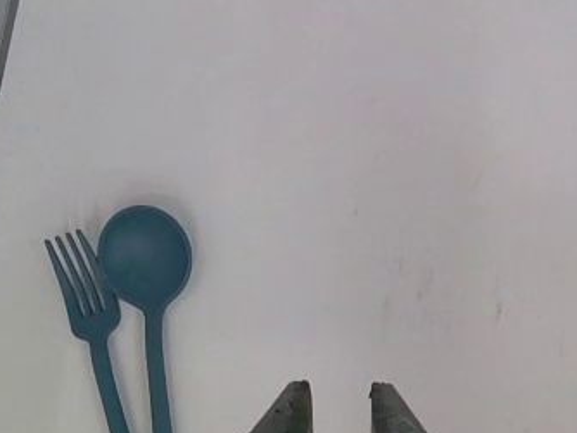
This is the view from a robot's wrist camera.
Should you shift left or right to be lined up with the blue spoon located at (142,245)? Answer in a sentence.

Aligning the TCP with the blue spoon located at (142,245) requires a shift to the left.

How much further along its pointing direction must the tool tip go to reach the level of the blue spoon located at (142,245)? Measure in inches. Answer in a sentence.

Depth-wise, along the approach, the blue spoon located at (142,245) lies in front of the fingers by 5.1 inches.

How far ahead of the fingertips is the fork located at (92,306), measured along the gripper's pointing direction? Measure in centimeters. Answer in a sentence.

In the pointing direction, the distance still to close between the jaws and the fork located at (92,306) is 11.7 centimeters.

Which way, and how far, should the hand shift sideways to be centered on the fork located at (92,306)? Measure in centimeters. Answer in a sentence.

The off-center distance of the fork located at (92,306) from the gripper centerline is 11.3 centimeters left.

